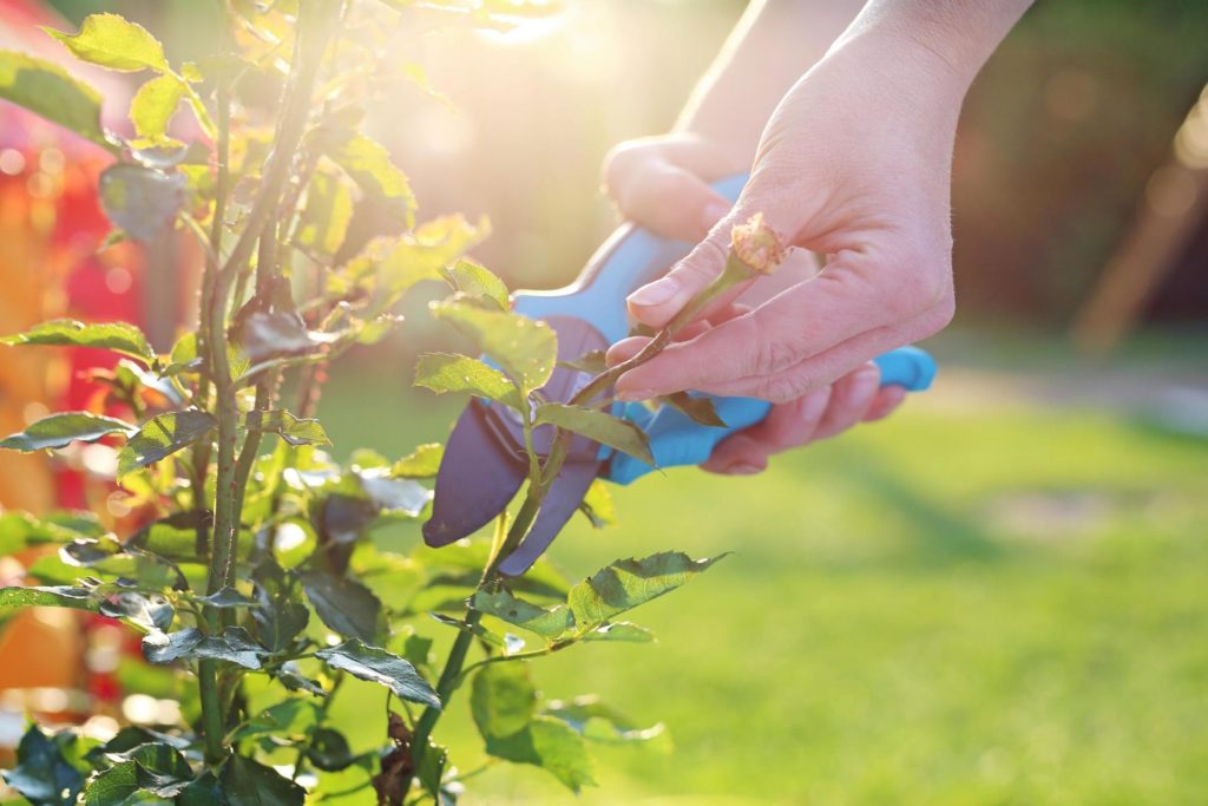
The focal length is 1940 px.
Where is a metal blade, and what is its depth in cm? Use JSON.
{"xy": [472, 480], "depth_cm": 64.4}
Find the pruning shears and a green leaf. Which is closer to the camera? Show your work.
Pruning shears: pixel (588, 460), depth ≈ 67.4 cm
Green leaf: pixel (631, 585), depth ≈ 57.7 cm
Compare the depths: 57.7 < 67.4
Closer: green leaf
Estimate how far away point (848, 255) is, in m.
0.646
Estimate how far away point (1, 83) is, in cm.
55.6
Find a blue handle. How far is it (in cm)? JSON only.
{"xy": [739, 417], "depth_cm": 78.9}
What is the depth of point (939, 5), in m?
0.672
